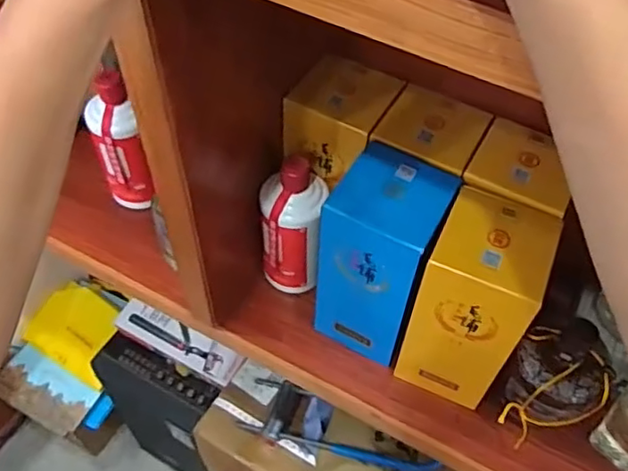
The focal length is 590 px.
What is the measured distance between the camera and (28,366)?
5.261ft

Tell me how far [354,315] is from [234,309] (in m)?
0.170

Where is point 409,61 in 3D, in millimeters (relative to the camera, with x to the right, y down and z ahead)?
(104, -187, 634)

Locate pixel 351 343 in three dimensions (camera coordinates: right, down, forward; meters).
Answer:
(0.044, 0.125, 0.685)

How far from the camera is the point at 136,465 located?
1787 millimetres

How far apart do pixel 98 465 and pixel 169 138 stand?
5.234 feet

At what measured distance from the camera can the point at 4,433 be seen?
1791 millimetres

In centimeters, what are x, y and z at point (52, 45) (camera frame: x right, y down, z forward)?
(-11.4, -8.3, 26.6)

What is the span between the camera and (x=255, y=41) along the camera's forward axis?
57.3 cm

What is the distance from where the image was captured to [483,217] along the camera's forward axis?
20.70 inches

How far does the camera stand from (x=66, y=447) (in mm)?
1791

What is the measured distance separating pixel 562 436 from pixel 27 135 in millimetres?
575

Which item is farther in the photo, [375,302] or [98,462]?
[98,462]

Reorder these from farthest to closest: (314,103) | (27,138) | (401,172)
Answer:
(314,103) > (401,172) > (27,138)

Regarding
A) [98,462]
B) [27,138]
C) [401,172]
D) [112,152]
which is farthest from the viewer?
[98,462]

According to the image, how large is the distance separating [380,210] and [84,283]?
137.8 centimetres

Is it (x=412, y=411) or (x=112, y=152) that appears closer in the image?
(x=412, y=411)

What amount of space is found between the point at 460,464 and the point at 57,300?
4.358 ft

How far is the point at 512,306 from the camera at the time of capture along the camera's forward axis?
0.487 meters

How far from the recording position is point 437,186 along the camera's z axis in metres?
0.545

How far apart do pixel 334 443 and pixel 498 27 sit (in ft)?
2.533

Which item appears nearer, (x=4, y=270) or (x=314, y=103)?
(x=4, y=270)

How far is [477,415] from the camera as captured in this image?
658mm
